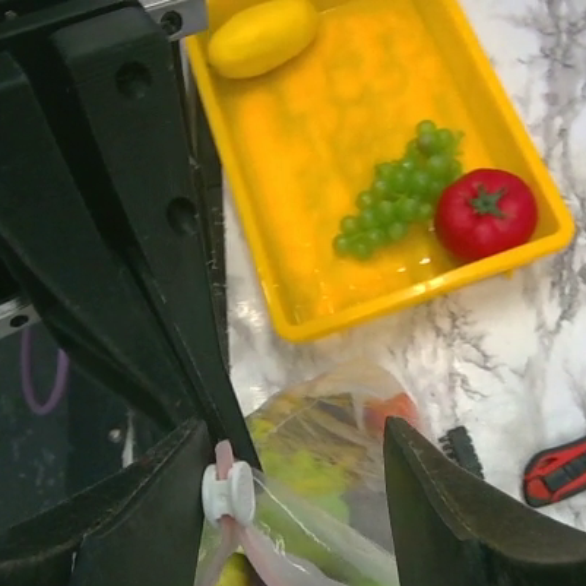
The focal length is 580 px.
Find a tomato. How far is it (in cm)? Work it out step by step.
Location: (487, 212)
Opposite edges: (435, 228), (532, 196)
Size in pixels = sqrt((532 - 435)^2 + (228 - 196)^2) = 102 px
Physical size: about 7.8 cm
Distance from the camera = focal length * physical size / size in pixels = 580 * 7.8 / 102 = 44.4 cm
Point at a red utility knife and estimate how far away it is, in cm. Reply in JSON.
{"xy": [563, 471], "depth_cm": 43.5}
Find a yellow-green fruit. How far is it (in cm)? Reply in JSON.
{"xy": [271, 32], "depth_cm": 54.9}
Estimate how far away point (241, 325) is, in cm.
52.6
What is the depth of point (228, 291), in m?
0.537
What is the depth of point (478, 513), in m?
0.083
